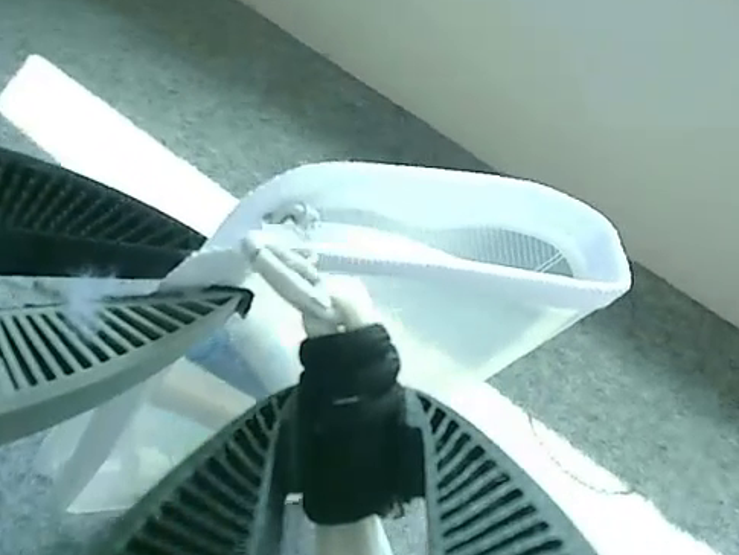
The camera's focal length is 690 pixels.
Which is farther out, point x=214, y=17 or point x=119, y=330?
point x=214, y=17
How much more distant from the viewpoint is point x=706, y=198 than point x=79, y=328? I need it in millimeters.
~340 mm
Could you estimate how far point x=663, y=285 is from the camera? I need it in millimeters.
~527 mm
